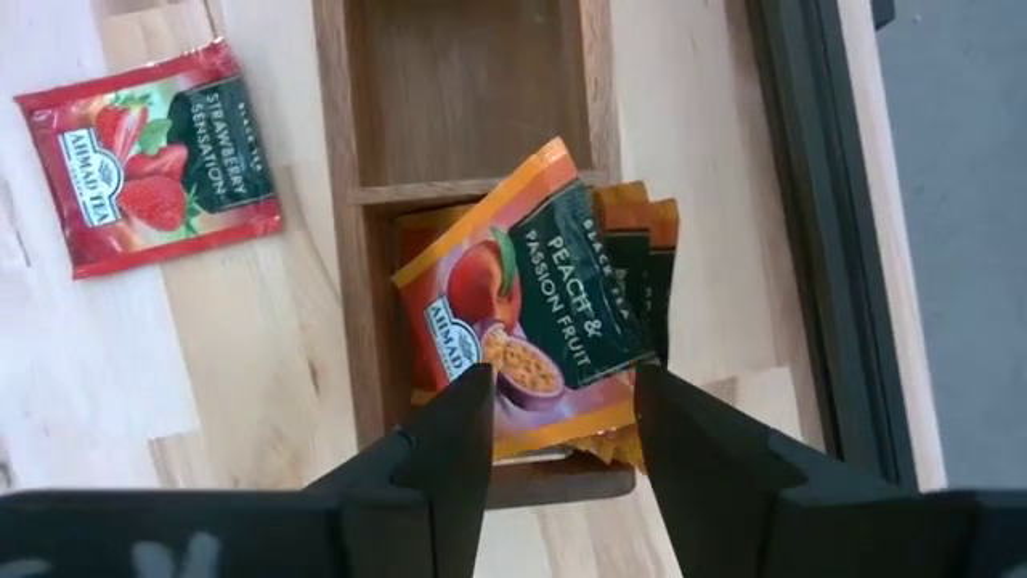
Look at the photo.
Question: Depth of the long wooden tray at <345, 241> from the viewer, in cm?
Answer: about 14.0 cm

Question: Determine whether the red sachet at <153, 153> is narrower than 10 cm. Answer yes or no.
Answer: yes

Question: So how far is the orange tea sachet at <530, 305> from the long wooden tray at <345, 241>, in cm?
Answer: about 5.4 cm

